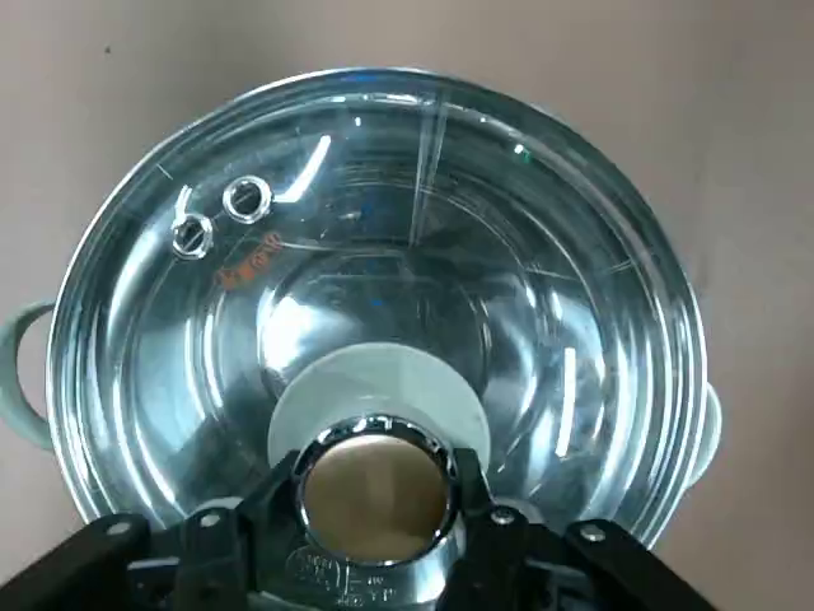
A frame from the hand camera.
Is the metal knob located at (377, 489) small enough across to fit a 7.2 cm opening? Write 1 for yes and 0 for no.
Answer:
1
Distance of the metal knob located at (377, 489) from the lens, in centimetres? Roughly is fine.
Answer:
13 cm.
